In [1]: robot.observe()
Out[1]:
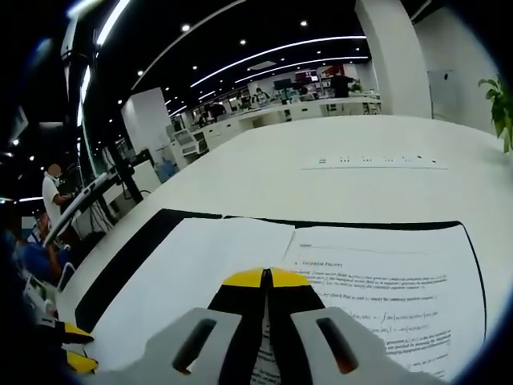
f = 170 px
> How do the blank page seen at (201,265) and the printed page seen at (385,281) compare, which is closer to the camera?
printed page
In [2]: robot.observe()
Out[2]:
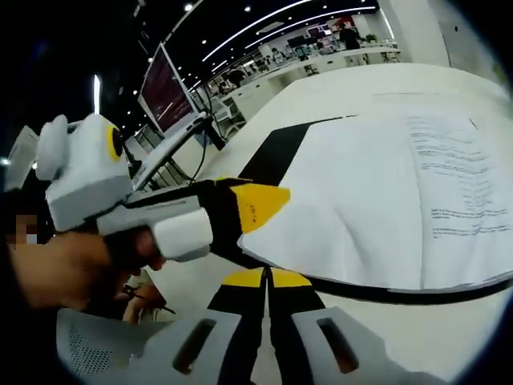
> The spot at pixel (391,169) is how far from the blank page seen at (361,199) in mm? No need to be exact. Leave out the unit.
59
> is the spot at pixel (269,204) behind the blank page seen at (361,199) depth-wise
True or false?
False.
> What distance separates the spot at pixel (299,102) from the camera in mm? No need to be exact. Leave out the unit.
488
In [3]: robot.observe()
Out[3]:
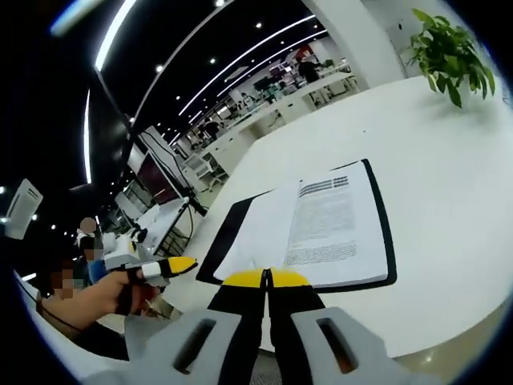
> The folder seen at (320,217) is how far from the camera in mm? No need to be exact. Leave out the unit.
328
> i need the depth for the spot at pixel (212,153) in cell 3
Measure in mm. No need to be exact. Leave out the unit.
2960
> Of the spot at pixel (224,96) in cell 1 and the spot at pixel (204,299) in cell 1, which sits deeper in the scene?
spot at pixel (224,96) in cell 1
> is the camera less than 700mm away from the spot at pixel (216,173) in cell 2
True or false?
True.
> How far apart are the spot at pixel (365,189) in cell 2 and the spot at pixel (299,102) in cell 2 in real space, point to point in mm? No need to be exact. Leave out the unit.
444
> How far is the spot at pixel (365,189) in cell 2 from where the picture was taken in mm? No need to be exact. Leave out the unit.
159
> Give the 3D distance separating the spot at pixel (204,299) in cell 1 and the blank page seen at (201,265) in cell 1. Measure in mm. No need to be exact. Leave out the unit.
41
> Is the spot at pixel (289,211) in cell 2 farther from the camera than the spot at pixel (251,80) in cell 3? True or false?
False.
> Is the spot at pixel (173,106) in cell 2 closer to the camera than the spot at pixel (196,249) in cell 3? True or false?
True.
